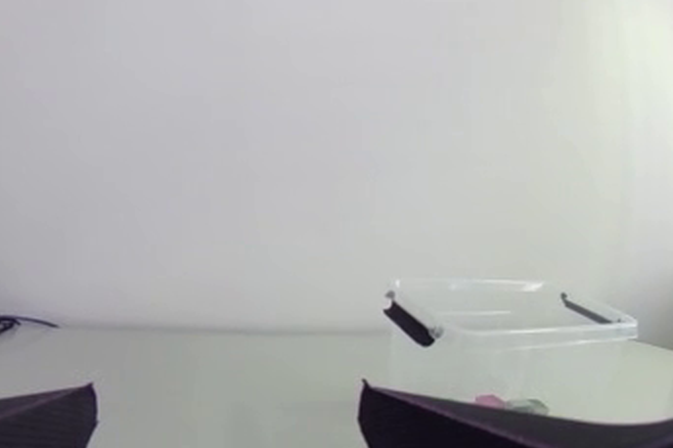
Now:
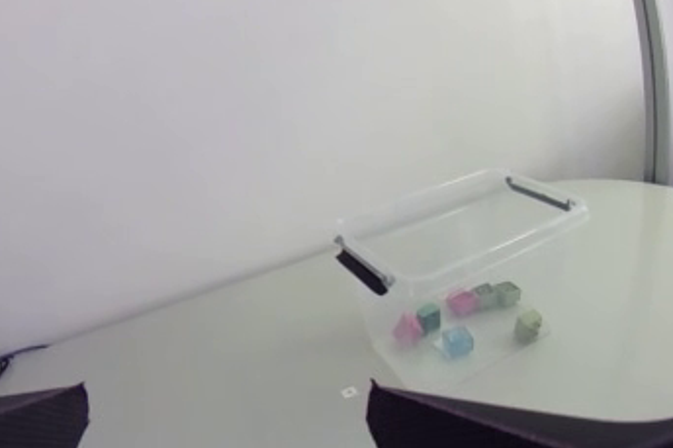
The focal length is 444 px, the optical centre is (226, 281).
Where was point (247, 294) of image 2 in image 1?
[272, 346]
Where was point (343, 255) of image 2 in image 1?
[392, 308]
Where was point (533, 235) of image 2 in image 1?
[583, 332]
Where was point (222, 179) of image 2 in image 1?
[286, 226]
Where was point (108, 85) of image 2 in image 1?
[212, 99]
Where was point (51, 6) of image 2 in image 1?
[187, 10]
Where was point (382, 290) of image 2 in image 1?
[427, 341]
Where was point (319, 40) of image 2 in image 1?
[417, 127]
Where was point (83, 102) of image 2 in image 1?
[183, 106]
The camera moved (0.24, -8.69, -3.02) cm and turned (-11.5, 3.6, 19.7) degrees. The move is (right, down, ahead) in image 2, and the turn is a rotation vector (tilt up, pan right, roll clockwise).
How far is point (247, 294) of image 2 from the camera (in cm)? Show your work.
Match in image 1: (272, 346)
Lens distortion: small
With the camera's turn undone = (272, 346) rotated by (11.5, -3.6, -19.7) degrees = (248, 244)
Parallax in y = 244 - 294 = -50 px
Pixels from centre = 244 - 281 = -37 px
Depth = (focal length * move down - pixels from centre * move ahead) / parallax = (444 * (-8.69) - (-37) * (-3.02)) / (-50) = (-3858.36 - 111.74) / (-50) = -3970.1 / (-50) = 79.4 cm
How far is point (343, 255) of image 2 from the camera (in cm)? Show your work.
Match in image 1: (392, 308)
Lens distortion: too large to triangulate
Depth ≈ 47.4 cm
